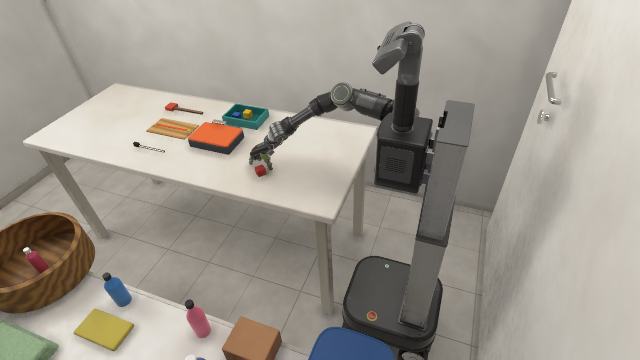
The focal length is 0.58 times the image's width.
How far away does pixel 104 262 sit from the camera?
2309 mm

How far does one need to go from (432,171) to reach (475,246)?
4.509 feet

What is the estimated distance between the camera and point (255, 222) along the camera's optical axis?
249.8 centimetres

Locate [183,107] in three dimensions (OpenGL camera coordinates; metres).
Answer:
(-0.765, 0.406, -2.119)

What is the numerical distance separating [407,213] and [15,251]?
2.12 meters

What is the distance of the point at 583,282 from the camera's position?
0.82 metres

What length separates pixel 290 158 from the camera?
1729 mm

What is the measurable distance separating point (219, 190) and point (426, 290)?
928mm

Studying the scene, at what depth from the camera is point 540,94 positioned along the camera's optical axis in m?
1.67

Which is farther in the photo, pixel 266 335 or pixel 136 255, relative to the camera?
pixel 136 255

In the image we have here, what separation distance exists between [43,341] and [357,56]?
190.8 cm

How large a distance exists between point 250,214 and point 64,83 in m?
1.86

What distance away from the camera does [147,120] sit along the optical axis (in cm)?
203.3

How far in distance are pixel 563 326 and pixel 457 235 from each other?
149.1 cm

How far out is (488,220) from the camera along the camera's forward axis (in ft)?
7.93

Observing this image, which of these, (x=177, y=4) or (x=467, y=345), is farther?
(x=177, y=4)

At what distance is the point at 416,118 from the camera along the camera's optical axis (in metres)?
1.22

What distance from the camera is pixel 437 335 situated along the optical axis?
1.88 metres

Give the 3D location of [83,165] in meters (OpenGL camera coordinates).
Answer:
(-1.906, 0.117, -3.048)

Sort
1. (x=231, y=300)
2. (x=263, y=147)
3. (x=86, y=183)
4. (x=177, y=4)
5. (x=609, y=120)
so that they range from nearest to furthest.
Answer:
1. (x=609, y=120)
2. (x=263, y=147)
3. (x=231, y=300)
4. (x=177, y=4)
5. (x=86, y=183)

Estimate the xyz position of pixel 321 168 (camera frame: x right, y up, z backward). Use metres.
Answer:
(0.007, 0.051, -1.666)

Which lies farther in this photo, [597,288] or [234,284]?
[234,284]

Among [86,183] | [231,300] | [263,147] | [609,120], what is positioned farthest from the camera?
[86,183]
